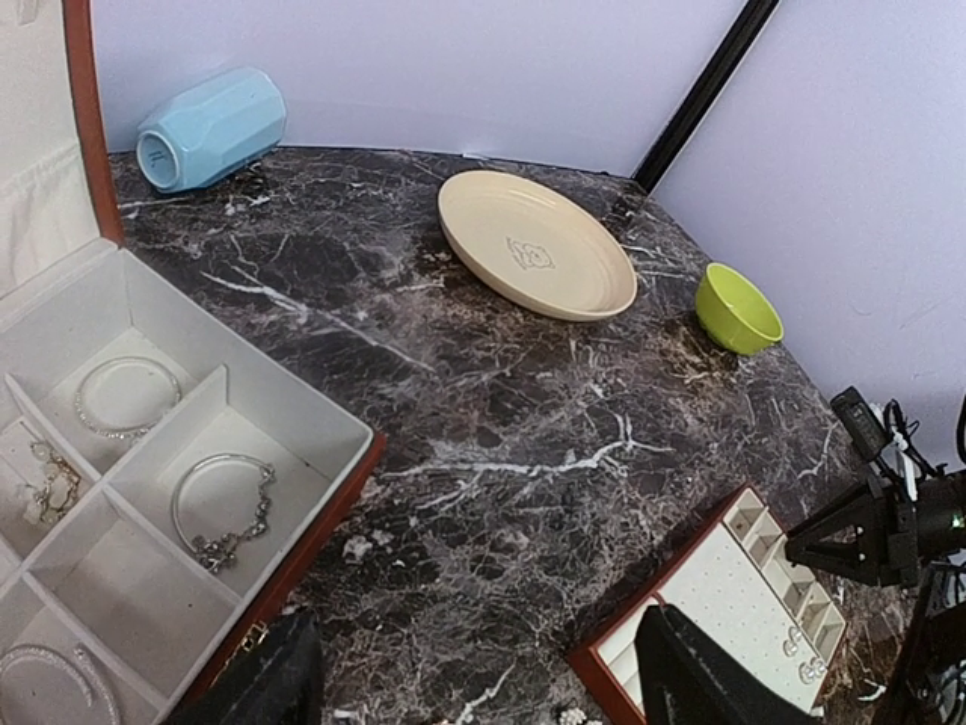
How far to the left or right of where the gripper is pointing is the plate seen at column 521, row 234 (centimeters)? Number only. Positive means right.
+4.4
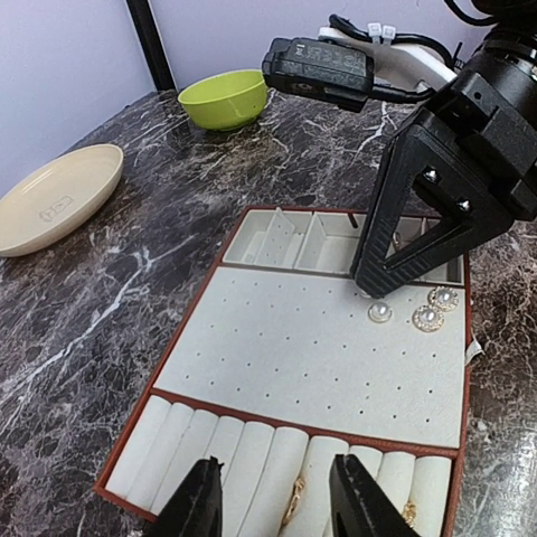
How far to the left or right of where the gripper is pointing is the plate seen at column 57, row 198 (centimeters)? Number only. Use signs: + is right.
-26.1
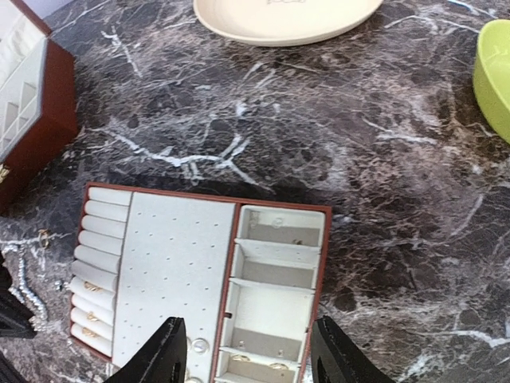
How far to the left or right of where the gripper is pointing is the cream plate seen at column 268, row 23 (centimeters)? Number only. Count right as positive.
+1.9
